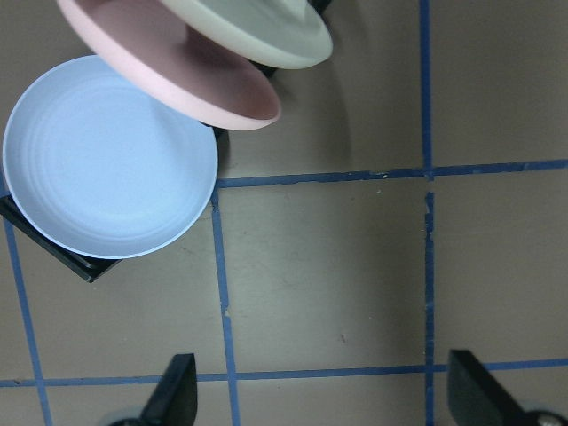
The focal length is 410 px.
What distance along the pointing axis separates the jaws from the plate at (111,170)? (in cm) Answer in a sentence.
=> The plate at (111,170) lies ahead of the gripper tips, along the gripper axis, by 29.2cm.
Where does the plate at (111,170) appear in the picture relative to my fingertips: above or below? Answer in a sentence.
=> The plate at (111,170) appears above the fingertips in the picture.
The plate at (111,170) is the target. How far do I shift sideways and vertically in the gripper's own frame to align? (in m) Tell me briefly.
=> You'd move 0.203m left and 0.072m up.
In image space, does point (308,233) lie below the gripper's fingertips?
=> No.
